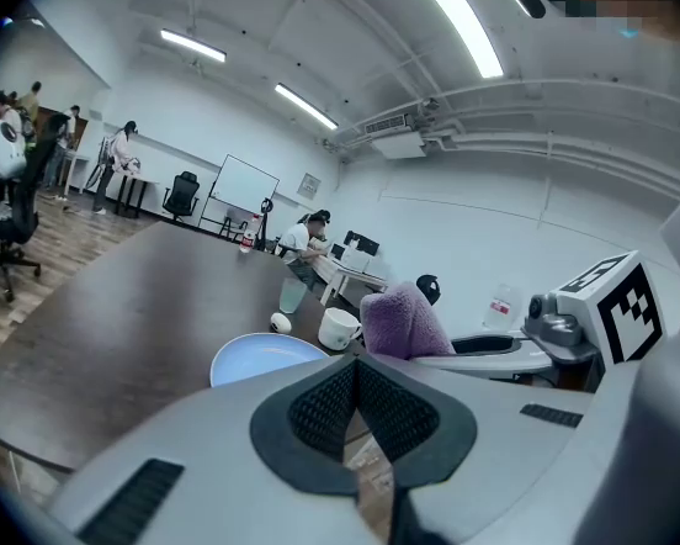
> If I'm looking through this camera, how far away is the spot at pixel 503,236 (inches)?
68.3 inches.
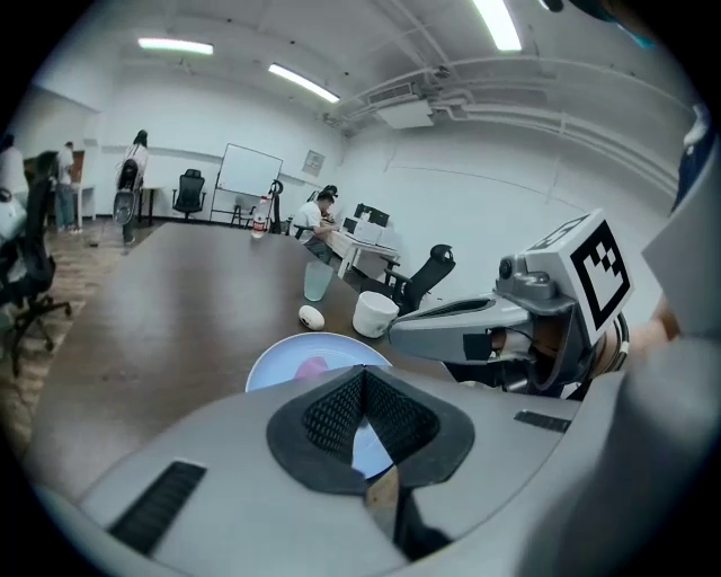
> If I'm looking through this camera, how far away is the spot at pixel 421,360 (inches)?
16.4 inches.
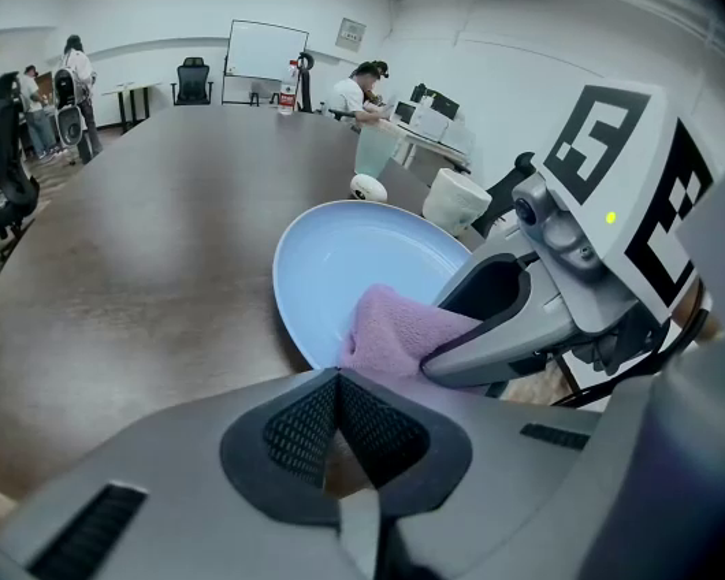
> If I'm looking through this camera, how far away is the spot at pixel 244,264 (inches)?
7.0 inches.
